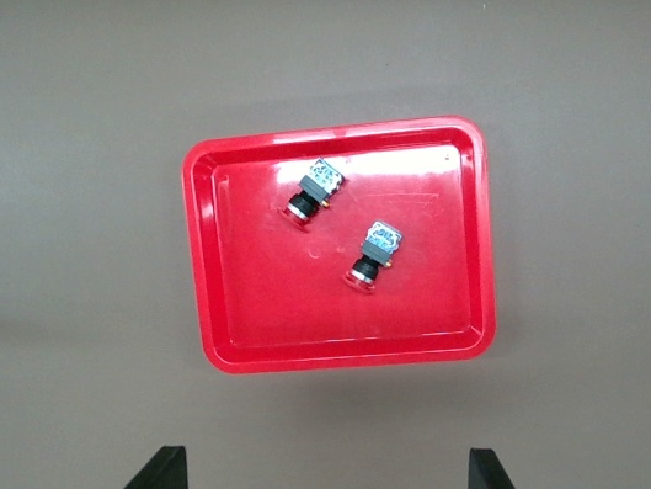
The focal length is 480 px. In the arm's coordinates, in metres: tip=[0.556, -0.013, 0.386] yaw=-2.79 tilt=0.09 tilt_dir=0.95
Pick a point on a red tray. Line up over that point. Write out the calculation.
Red tray: at (207, 274)
Where the gripper would land: (377, 283)
Offset right in the image ≈ -0.193 m
Offset up in the image ≈ 0.015 m
Image right, in the arm's axes = (cos(yaw), sin(yaw)) = (cos(-2.79), sin(-2.79)) = (-0.939, -0.344)
Image up, in the arm's axes = (-sin(yaw), cos(yaw)) = (0.344, -0.939)
Move = offset right · image right + offset up · image up = -0.193 · (-0.939, -0.344) + 0.015 · (0.344, -0.939) = (0.186, 0.052) m
New position = tip + move = (0.556, -0.013) + (0.186, 0.052) = (0.742, 0.039) m
Distance to move = √(0.186² + 0.052²) = 0.193 m
Already lined up (within 0.02 m)? 0.193 ≥ 0.02, so no
